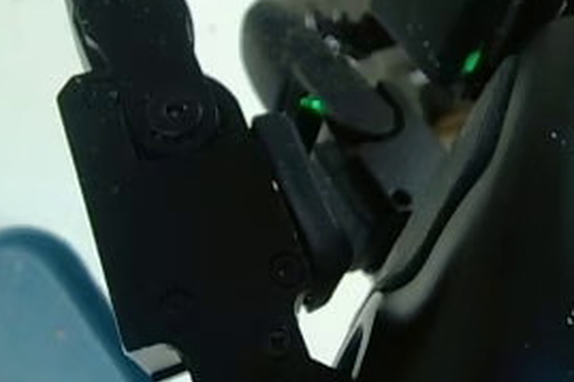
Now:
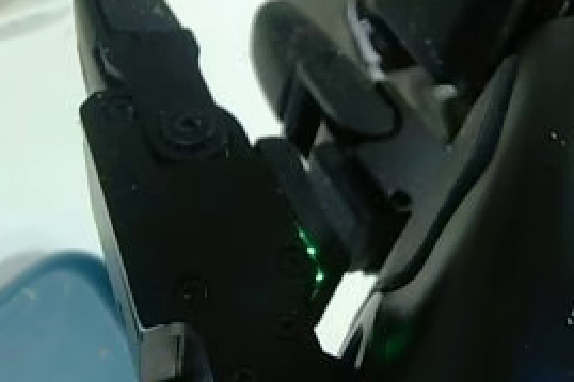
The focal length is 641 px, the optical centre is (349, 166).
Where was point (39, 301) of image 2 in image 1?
out of view
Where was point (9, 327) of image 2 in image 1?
out of view
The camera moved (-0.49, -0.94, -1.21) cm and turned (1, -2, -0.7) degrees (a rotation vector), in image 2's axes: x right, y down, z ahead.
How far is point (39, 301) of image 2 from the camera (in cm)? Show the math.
Same point in image 1: out of view, so can't triangulate
Depth by eye ≈ 28.0 cm
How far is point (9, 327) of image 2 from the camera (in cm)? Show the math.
Same point in image 1: out of view, so can't triangulate
Depth by eye ≈ 26.4 cm
